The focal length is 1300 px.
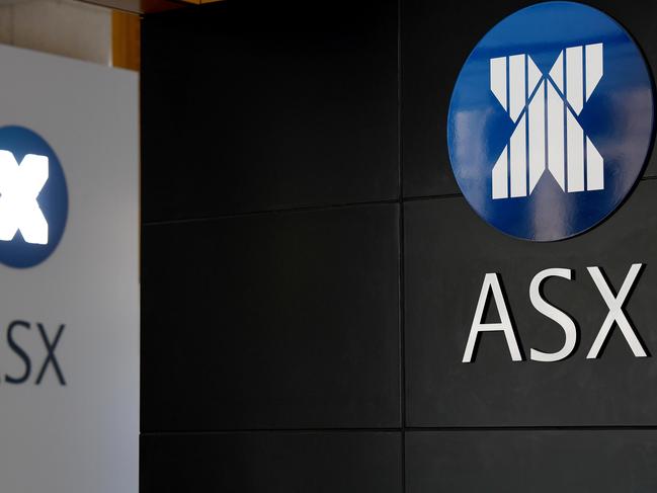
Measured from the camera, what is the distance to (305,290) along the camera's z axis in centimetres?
426

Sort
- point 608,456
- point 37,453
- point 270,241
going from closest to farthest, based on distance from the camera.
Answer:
point 608,456
point 270,241
point 37,453

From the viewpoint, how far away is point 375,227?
4.12m

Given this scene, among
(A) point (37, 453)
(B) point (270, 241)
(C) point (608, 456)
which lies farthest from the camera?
(A) point (37, 453)

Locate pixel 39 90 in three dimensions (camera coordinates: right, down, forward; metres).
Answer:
(-1.50, -0.81, 6.73)

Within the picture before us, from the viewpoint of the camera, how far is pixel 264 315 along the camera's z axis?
14.2 feet

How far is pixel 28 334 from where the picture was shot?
6.54m

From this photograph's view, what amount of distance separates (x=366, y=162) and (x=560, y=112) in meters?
0.70

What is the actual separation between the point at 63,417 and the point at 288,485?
2.78 meters

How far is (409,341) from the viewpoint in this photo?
4.02 metres

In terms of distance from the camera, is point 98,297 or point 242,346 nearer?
point 242,346

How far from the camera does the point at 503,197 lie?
12.5 feet

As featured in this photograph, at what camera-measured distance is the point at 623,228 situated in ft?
11.9

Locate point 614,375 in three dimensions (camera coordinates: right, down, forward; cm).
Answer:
(80, 36, 361)

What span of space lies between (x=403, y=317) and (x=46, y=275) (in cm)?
317

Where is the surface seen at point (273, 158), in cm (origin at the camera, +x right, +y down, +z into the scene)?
(-18, -30, 436)

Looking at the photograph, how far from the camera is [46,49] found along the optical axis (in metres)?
8.05

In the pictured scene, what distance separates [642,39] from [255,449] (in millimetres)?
1811

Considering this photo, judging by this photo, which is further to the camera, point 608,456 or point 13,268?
point 13,268

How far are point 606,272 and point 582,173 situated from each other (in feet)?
0.95

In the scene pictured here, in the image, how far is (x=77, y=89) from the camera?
6.92 m

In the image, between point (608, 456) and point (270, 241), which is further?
point (270, 241)

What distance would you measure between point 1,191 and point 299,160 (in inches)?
109
